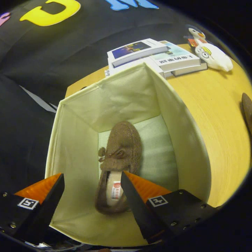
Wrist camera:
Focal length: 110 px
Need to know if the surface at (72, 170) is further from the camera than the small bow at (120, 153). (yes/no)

no

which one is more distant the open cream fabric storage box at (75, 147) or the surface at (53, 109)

the surface at (53, 109)

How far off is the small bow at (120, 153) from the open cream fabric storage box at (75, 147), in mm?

95 millimeters

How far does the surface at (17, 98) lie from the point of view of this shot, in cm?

50.3 centimeters

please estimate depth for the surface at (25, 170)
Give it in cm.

44.2 centimeters

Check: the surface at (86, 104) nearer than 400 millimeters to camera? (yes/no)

yes

